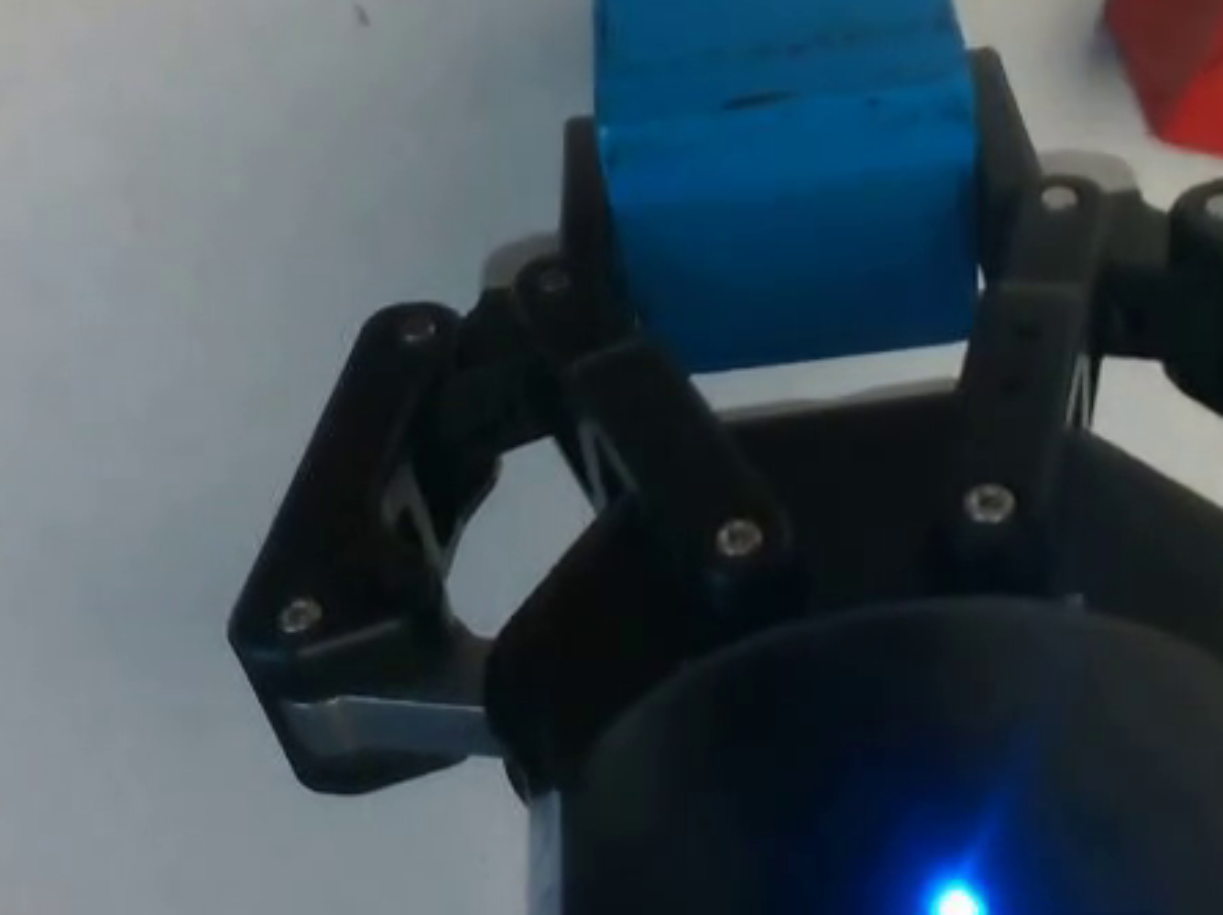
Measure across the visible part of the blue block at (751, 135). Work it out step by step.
Actual size ≈ 4.4 cm
Endpoints: (599, 155), (973, 108)
Apparent size = √((973 − 599)² + (155 − 108)²) = 377 px
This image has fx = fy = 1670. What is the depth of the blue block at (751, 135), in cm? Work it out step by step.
Depth = focal length × actual size / apparent size = 1670 × 4.4 / 377 = 19.5 cm
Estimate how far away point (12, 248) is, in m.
0.39
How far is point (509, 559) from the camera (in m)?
0.46
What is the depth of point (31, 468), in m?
0.44
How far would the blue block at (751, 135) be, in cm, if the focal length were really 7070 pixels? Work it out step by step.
Depth = focal length × actual size / apparent size = 7070 × 4.4 / 377 = 82.5 cm
